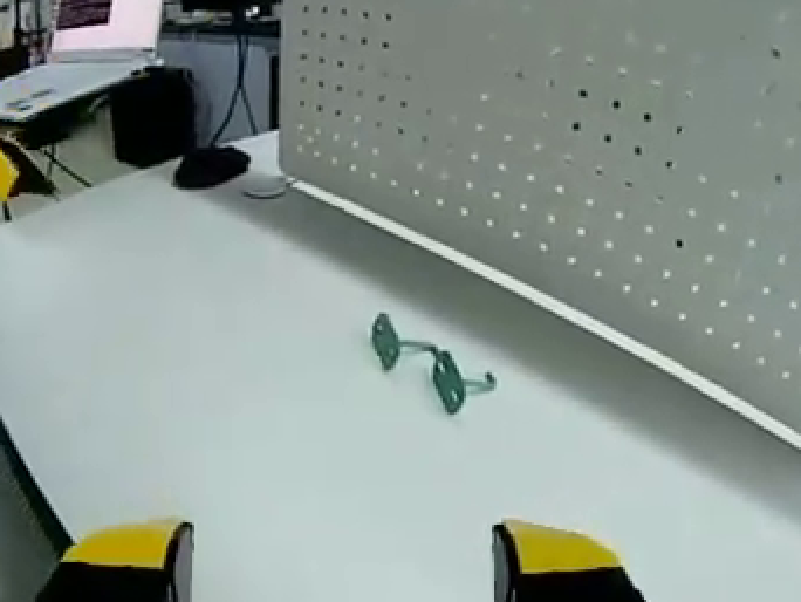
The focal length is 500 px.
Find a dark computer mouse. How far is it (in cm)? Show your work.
Position in the image: (204, 165)
Opposite edges: (175, 171), (250, 164)
Size in pixels = √((250 − 175)² + (171 − 164)²) = 75 px
Physical size ≈ 9.2 cm
Distance = focal length × physical size ÷ size in pixels = 500 × 9.2 ÷ 75 = 61.3 cm
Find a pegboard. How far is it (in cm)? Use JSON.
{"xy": [745, 141], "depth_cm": 22.9}
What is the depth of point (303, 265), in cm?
42.3
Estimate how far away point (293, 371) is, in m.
0.320
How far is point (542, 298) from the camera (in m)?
0.396
